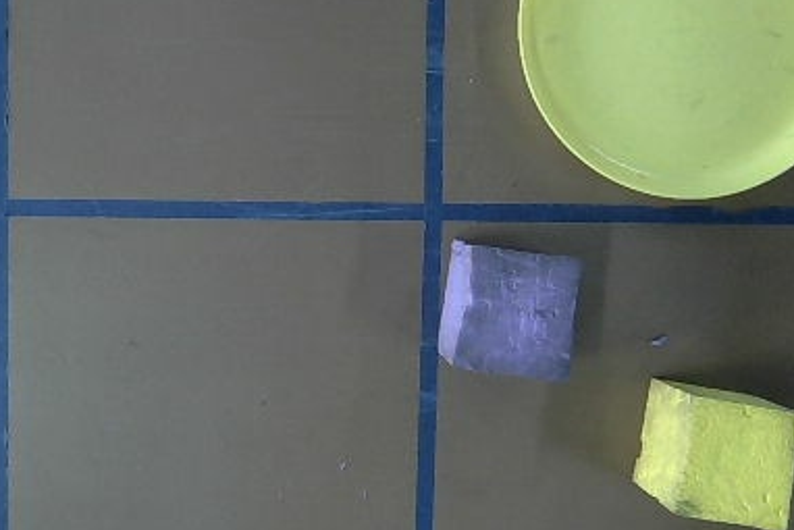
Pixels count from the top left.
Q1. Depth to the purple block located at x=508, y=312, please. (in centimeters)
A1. 48.1 cm

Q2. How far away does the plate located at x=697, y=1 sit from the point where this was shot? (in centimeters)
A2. 52.2 cm

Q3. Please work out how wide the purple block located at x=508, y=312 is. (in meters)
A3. 0.065 m

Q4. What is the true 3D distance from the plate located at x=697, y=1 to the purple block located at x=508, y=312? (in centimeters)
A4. 20.7 cm

